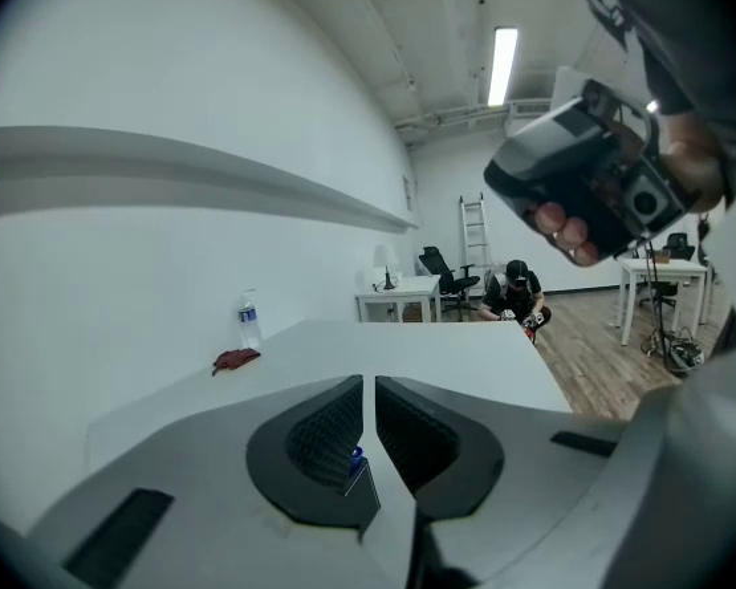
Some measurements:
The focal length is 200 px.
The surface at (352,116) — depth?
Approx. 1100mm.
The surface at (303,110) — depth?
Approx. 676mm.
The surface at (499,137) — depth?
Approx. 2117mm.
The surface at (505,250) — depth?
Approx. 2457mm.
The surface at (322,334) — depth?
Approx. 724mm.
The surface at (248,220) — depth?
Approx. 631mm.
